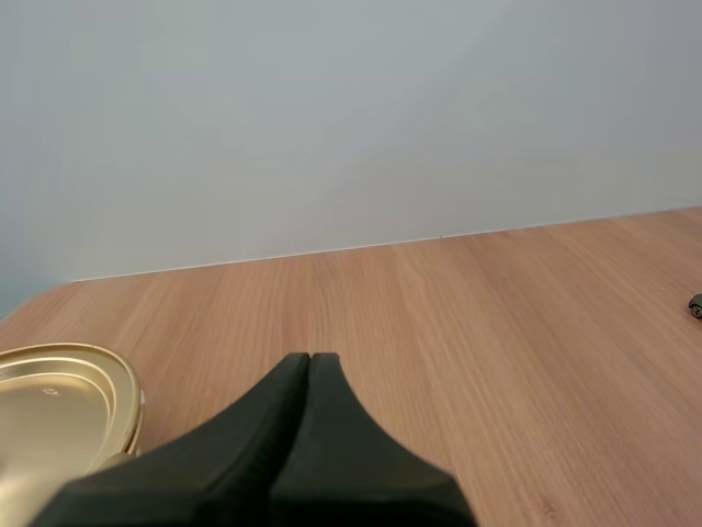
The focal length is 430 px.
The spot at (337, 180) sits 18.2 in from the camera.
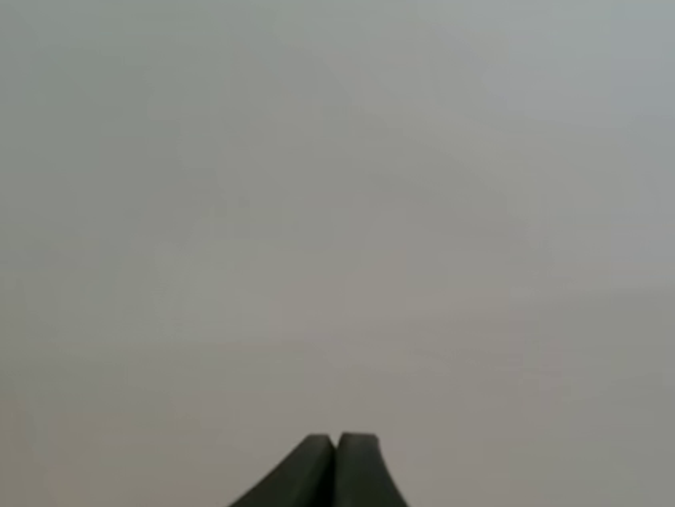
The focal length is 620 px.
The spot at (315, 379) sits 12.1 in from the camera.
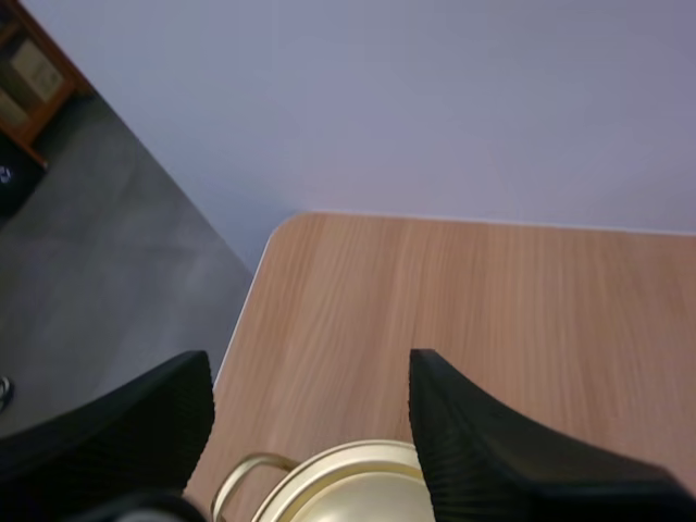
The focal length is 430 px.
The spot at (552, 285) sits 14.5 in from the camera.
